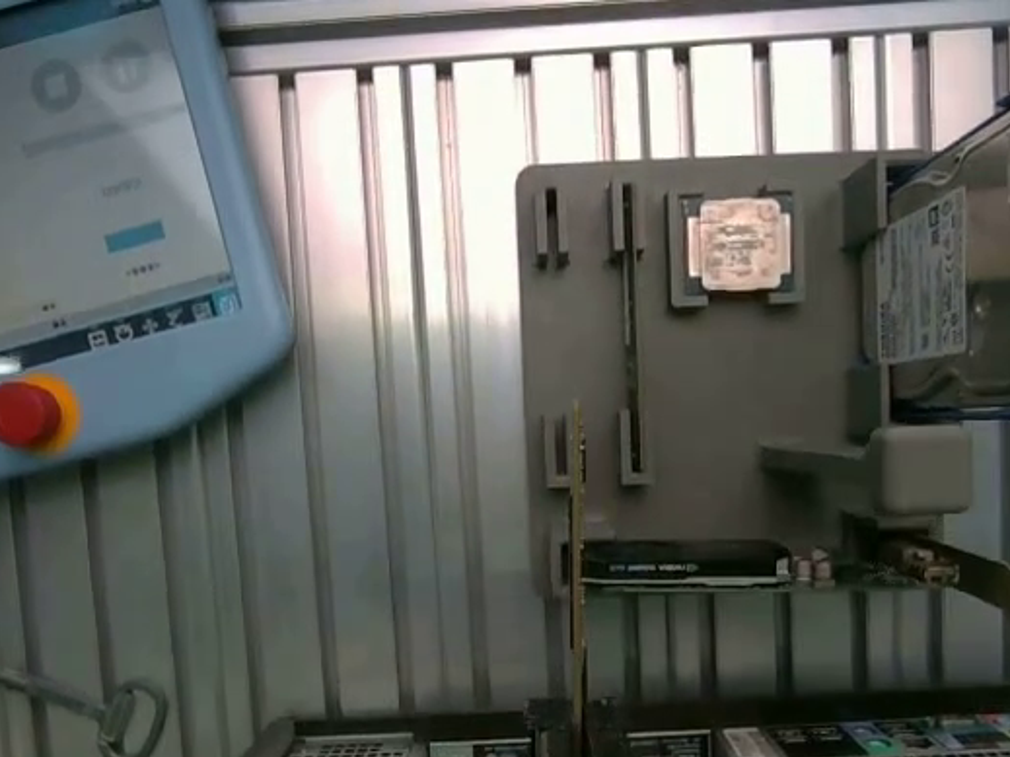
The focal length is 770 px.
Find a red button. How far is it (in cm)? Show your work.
Pixel: (20, 409)
Edge pixels: (22, 382), (22, 446)
Size in pixels = 446 − 382 = 64 px
Real size ≈ 2.9 cm
Depth = focal length × real size / size in pixels = 770 × 2.9 / 64 = 34.9 cm
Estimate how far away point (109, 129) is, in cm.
35.6
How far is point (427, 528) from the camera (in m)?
0.39
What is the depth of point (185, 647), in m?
0.40
